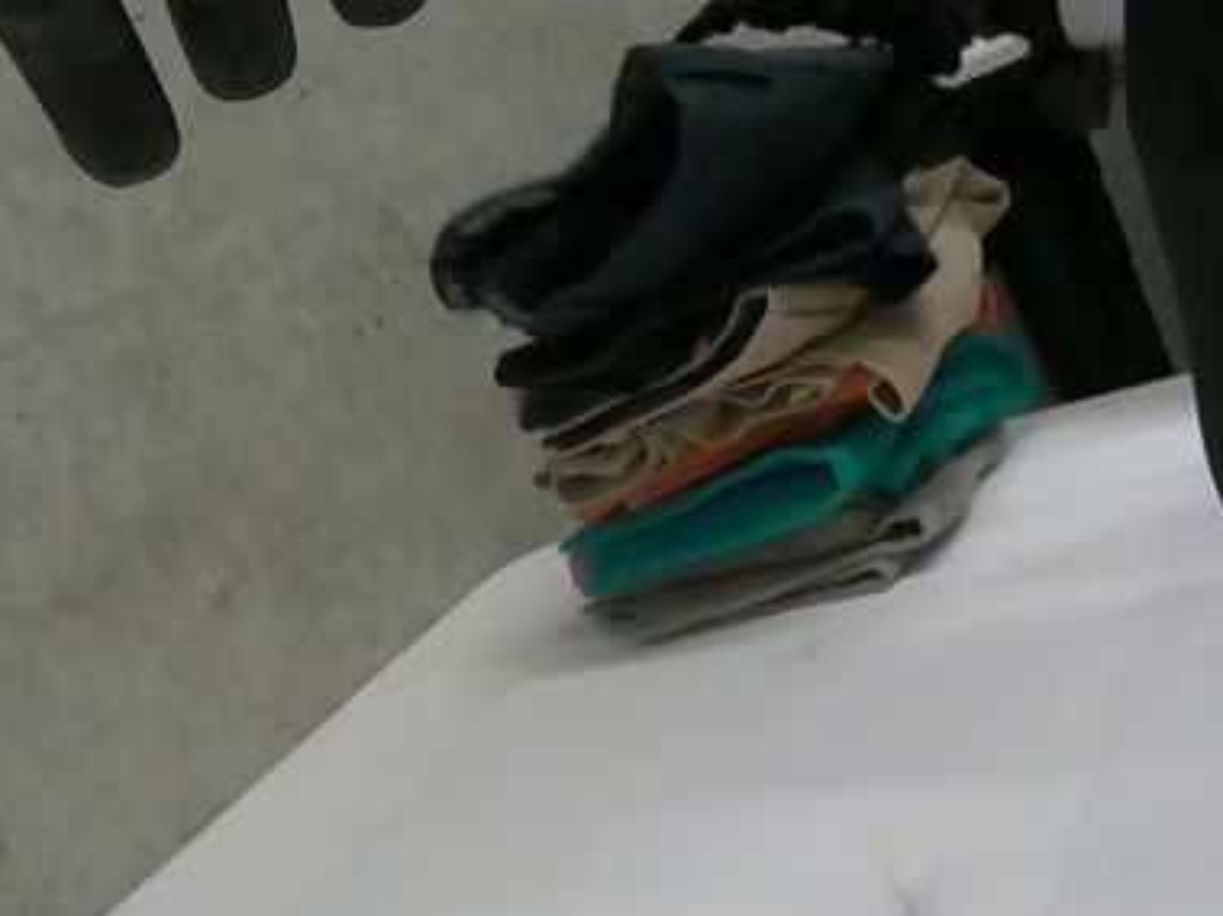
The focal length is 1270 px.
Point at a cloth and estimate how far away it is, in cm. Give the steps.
Location: (863, 543)
Edges: (641, 637), (978, 490)
Size in the image = sqrt((978 - 641)^2 + (637 - 490)^2) = 368 px
True size: about 19.0 cm
Distance = focal length * true size / size in the image = 1270 * 19.0 / 368 = 65.6 cm
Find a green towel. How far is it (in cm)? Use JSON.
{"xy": [772, 495], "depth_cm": 59.5}
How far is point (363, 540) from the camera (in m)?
0.896
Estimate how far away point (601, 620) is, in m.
0.748
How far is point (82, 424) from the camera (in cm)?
75.7
